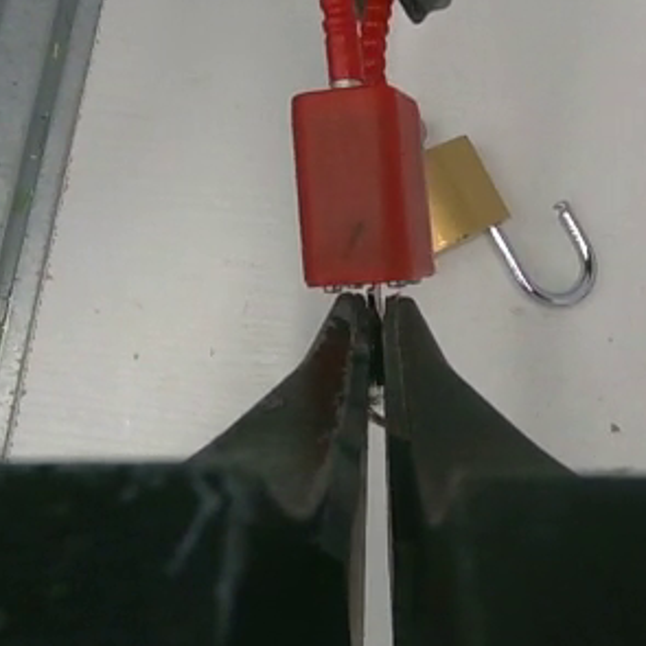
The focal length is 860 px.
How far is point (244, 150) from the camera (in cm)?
35.6
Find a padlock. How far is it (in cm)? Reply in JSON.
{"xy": [465, 200], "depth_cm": 34.3}
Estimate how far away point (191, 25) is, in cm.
36.7
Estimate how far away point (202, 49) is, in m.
0.365
